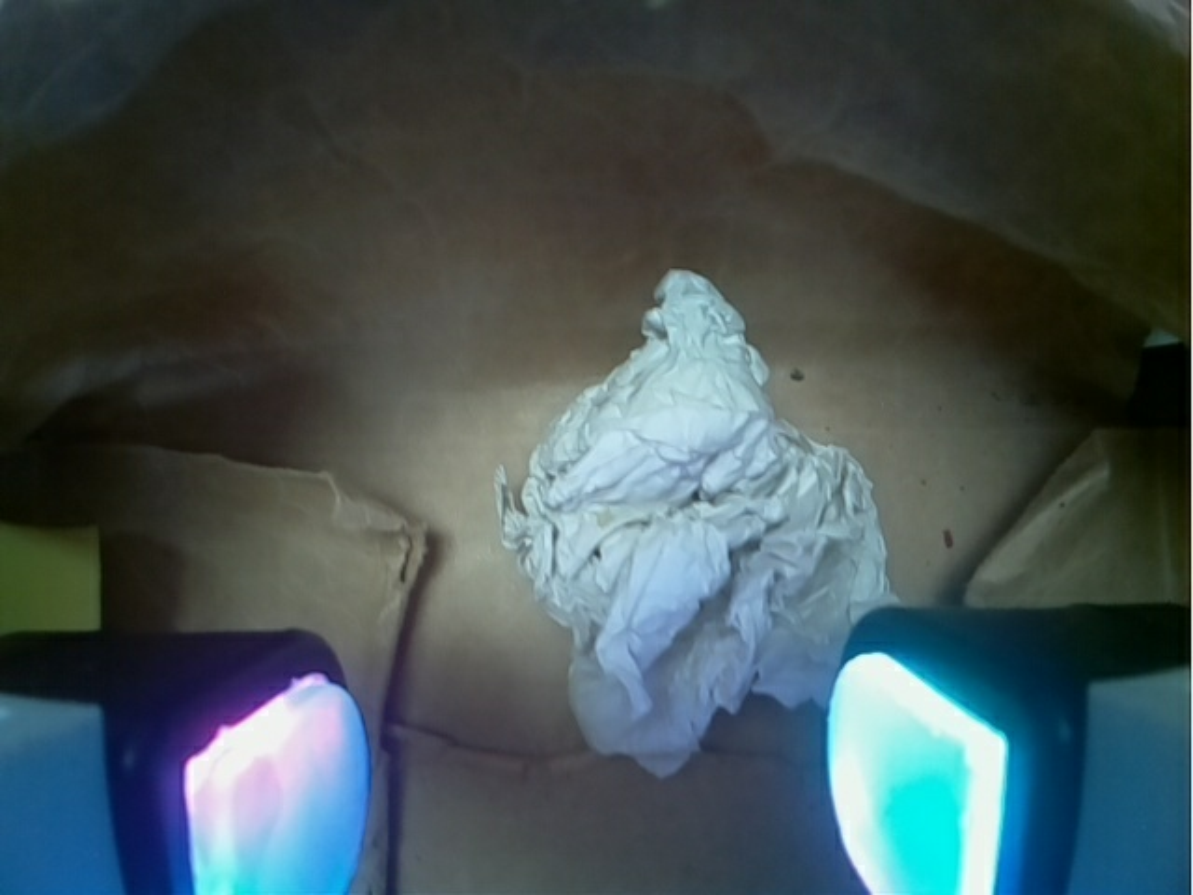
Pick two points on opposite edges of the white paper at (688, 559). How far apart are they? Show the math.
Actual size ≈ 5.5 cm
Edge pixels: (568, 408), (800, 700)
Size in the image = √((800 - 568)² + (700 - 408)²) = 373 px
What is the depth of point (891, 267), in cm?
10.7
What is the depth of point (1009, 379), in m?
0.116
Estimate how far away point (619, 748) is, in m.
0.094
